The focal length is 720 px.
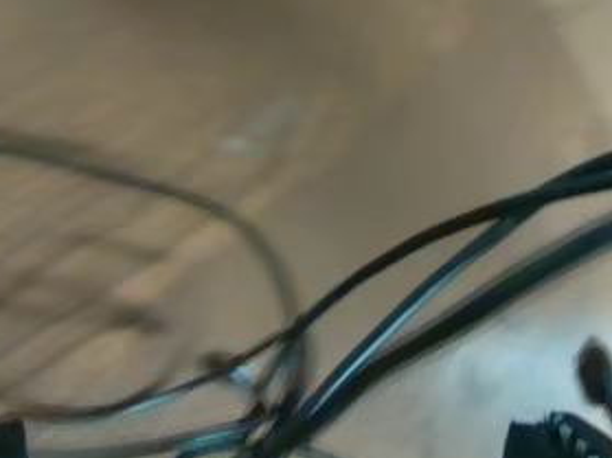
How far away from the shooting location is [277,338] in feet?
1.348

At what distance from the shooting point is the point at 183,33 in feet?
1.403

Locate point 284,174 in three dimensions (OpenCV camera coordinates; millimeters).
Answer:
(-15, -35, 454)

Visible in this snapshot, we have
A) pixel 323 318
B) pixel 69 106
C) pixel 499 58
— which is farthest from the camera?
pixel 499 58

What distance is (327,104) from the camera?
504 mm

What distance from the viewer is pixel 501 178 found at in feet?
2.095

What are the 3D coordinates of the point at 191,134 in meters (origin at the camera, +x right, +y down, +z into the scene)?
(-0.067, -0.055, 0.409)

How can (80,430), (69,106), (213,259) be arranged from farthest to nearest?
1. (213,259)
2. (69,106)
3. (80,430)

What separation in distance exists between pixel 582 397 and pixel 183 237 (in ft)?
1.338

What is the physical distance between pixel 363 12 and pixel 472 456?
34.4 centimetres

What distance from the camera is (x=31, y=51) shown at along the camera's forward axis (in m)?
0.352

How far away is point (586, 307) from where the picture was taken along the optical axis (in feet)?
2.219

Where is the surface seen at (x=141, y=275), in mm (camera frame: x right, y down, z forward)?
(-84, 23, 361)

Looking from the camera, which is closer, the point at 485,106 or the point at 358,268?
the point at 358,268

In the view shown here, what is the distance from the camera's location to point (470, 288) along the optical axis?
0.558m

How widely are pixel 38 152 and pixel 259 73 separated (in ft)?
0.565

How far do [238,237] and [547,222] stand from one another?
368 mm

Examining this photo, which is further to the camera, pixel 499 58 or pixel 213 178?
pixel 499 58

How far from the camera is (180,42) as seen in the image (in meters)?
0.424

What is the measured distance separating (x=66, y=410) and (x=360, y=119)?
0.993 feet

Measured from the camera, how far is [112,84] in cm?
38.1

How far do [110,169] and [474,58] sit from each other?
0.422 meters

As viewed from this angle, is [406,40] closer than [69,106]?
No
